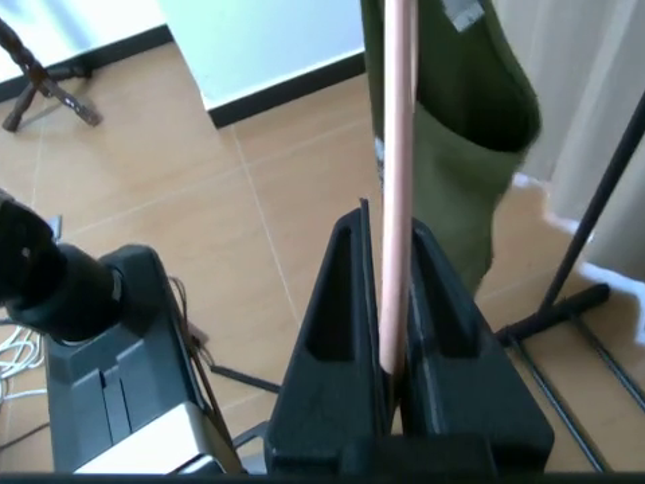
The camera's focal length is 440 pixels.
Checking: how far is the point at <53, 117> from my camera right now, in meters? Its depth is about 2.289 meters.
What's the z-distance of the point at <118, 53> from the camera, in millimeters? Roughly 2413 millimeters.
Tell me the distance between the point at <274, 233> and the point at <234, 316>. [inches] About 12.3 inches.
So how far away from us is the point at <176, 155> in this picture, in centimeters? 186.0 centimeters, roughly.
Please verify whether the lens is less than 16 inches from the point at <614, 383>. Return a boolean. False
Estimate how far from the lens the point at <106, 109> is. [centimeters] Close to 219.9 centimeters.
